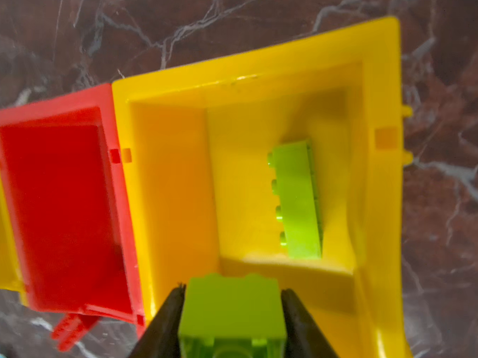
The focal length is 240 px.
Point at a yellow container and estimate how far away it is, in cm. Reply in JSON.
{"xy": [382, 71], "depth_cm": 7.5}
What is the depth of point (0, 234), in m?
0.26
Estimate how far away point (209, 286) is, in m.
0.08
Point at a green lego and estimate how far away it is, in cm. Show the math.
Position in the image: (231, 315)
Edges: (179, 323), (285, 323)
Size in the image = 285 - 179 = 106 px
True size ≈ 3.3 cm
Depth = focal length * true size / size in the image = 240 * 3.3 / 106 = 7.5 cm
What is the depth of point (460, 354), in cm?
14.5
